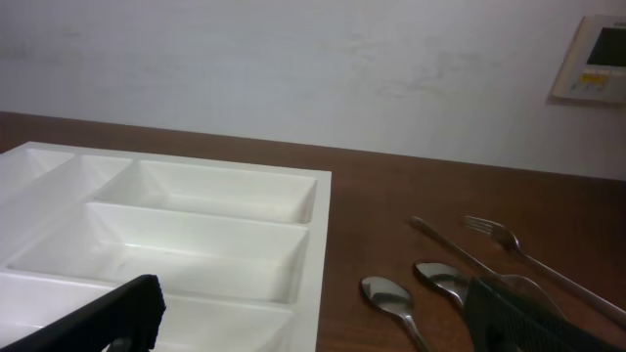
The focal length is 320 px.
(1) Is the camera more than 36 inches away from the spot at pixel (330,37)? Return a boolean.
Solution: false
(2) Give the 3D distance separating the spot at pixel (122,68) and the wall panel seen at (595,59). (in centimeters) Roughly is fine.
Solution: 82
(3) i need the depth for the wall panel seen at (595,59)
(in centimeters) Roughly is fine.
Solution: 50
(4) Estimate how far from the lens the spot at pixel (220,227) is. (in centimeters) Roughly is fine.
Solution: 33
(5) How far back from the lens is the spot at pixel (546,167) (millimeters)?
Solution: 593
